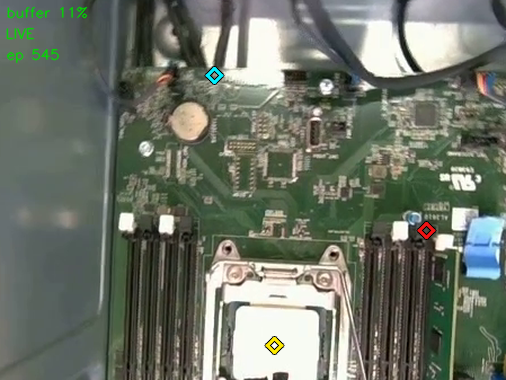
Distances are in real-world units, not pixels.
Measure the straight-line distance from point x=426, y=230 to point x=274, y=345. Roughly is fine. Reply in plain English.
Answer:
Estimated: 9 cm.
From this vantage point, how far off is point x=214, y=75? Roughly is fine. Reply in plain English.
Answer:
Close to 24 cm.
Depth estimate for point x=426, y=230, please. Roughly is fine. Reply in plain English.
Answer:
Around 21 cm.
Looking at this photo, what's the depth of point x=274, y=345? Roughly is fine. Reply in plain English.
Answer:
Around 22 cm.
